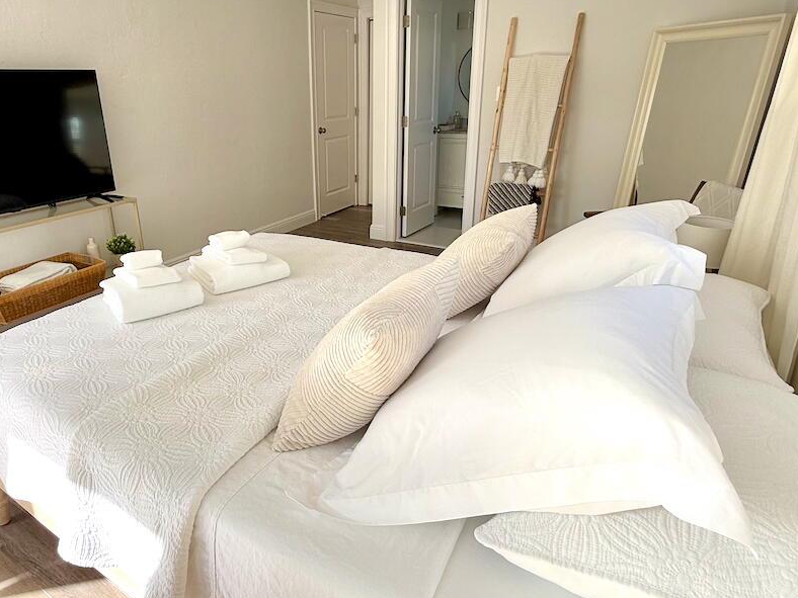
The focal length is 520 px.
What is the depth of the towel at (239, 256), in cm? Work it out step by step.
Edge pixels: (202, 254), (268, 257)
Actual size ~ 28.0 cm
Apparent size = sqrt((268 - 202)**2 + (257 - 254)**2) = 66 px
Depth = focal length * actual size / apparent size = 520 * 28.0 / 66 = 220.6 cm
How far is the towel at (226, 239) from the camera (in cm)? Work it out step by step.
Edge pixels: (208, 241), (250, 239)
Actual size ~ 17.9 cm
Apparent size = sqrt((250 - 208)**2 + (241 - 239)**2) = 42 px
Depth = focal length * actual size / apparent size = 520 * 17.9 / 42 = 221.6 cm
